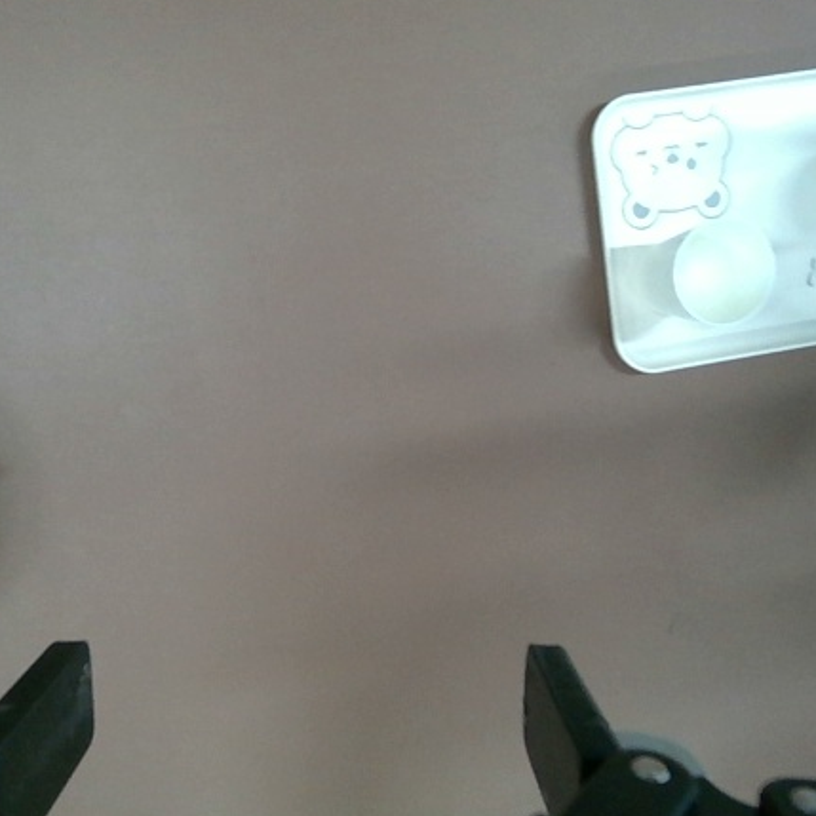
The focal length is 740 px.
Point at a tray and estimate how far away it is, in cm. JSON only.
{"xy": [752, 151], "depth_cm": 59.8}
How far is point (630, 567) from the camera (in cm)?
63.4
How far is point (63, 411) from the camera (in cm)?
57.1
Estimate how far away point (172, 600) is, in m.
0.597
